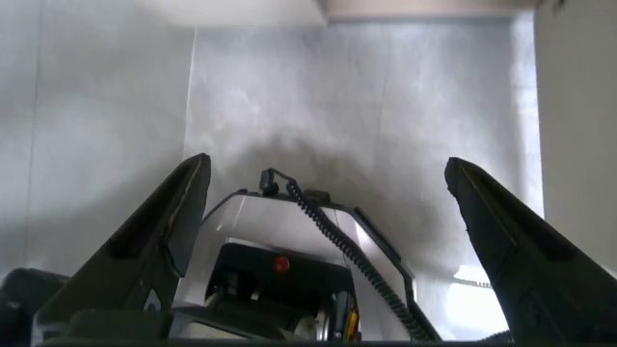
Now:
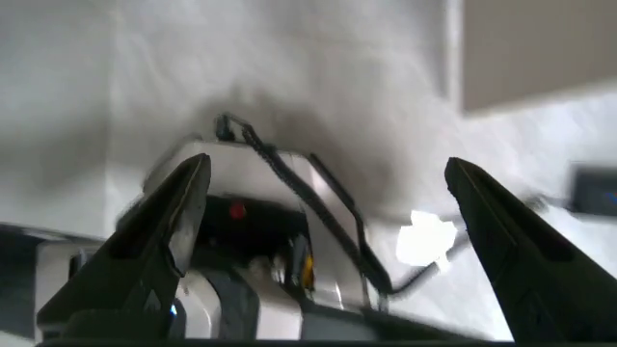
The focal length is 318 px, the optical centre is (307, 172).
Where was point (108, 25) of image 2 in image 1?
[162, 130]
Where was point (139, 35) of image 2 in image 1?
[189, 133]
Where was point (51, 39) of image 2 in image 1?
[114, 154]
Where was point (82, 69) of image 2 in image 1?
[137, 175]
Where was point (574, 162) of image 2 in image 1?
out of view
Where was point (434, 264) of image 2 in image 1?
out of view
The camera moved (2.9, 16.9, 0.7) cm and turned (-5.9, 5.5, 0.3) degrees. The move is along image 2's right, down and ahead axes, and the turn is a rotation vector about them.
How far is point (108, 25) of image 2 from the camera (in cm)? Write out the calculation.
Match in image 1: (162, 130)
Lens distortion: small
Corrected for the turn = (162, 130) rotated by (5.9, -5.5, -0.3) degrees = (120, 94)
Parallax in y = 94 − 25 = 69 px
Pixels from centre = 94 − 172 = -78 px
Depth = (focal length × move down − pixels from centre × move ahead) ÷ parallax = (318 × 16.9 − (-78) × 0.7) ÷ 69 = (5374.2 − (-54.6)) ÷ 69 = 5428.8 ÷ 69 = 78.7 cm
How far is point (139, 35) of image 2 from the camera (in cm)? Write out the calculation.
Match in image 1: (189, 133)
Lens distortion: small
Corrected for the turn = (189, 133) rotated by (5.9, -5.5, -0.3) degrees = (150, 98)
Parallax in y = 98 − 35 = 63 px
Pixels from centre = 98 − 172 = -74 px
Depth = (focal length × move down − pixels from centre × move ahead) ÷ parallax = (318 × 16.9 − (-74) × 0.7) ÷ 63 = (5374.2 − (-51.8)) ÷ 63 = 5426 ÷ 63 = 86.1 cm
